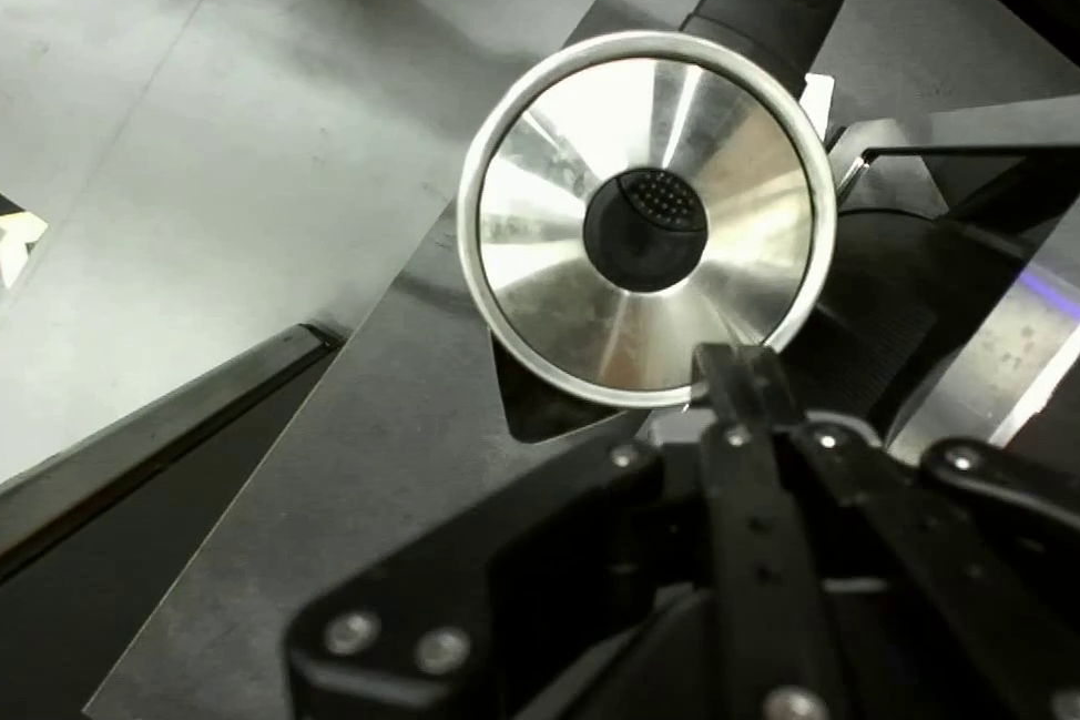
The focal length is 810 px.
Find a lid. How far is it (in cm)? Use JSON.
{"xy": [645, 200], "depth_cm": 24.4}
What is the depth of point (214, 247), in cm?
139.4
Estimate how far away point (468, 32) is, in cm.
131.4
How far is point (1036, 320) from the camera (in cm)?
17.6
